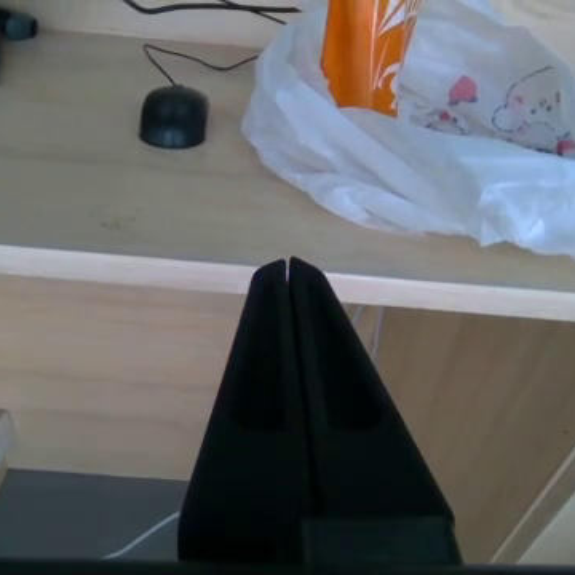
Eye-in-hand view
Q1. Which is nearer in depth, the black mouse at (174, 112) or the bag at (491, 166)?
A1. the bag

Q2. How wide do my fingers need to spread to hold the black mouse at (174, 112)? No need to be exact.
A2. 48 millimeters

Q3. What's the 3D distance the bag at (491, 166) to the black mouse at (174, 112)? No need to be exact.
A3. 226 millimeters

